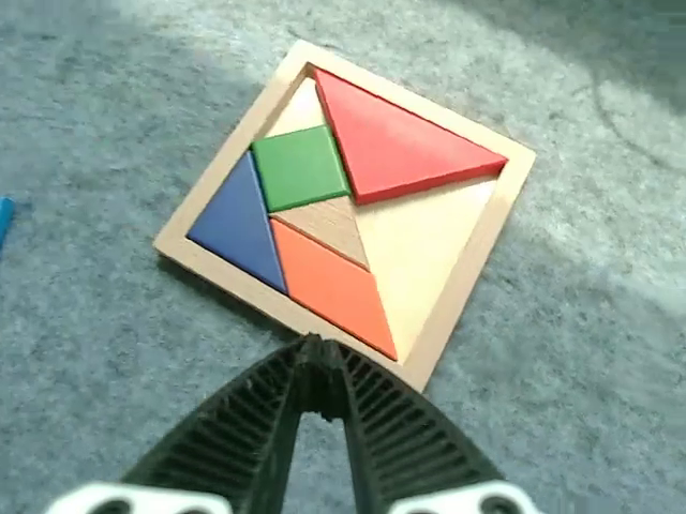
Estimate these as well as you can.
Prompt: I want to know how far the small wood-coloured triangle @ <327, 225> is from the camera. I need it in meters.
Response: 0.200 m

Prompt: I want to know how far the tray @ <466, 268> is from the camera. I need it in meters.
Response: 0.197 m

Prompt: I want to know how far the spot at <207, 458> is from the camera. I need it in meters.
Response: 0.083 m

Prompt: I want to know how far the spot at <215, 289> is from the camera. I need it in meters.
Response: 0.200 m

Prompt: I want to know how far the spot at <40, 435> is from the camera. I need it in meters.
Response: 0.181 m

